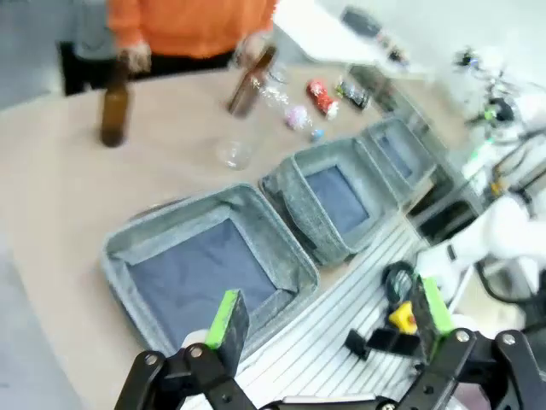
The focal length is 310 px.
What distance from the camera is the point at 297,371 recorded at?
605mm

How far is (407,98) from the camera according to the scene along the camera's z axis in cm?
166.8

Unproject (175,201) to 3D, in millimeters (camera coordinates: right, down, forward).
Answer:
(-169, -15, 517)

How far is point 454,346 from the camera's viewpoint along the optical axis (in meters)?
0.079

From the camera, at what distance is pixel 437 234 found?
2.218 meters

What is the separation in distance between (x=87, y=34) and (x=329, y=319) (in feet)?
4.197

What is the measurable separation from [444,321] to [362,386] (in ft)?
2.313

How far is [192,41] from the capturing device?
2.367ft

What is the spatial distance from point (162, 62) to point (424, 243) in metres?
1.079

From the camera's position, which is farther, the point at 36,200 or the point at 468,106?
the point at 468,106

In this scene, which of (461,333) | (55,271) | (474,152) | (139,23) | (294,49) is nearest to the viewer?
(461,333)

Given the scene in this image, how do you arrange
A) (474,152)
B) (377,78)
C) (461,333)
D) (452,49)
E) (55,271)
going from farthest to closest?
1. (452,49)
2. (474,152)
3. (377,78)
4. (55,271)
5. (461,333)

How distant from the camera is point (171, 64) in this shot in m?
0.771

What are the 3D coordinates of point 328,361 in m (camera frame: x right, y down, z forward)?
(0.129, 0.354, 0.653)

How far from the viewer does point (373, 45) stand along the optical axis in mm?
1921

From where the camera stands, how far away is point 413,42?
9.614 feet

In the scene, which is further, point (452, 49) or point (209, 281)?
point (452, 49)

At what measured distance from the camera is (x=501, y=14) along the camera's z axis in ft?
6.698

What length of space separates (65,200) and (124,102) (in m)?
0.186

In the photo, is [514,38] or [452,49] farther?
[452,49]

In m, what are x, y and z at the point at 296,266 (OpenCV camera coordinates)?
(0.042, 0.101, 0.536)

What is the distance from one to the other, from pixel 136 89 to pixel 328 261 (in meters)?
0.546

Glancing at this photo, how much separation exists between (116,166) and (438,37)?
354.7 cm
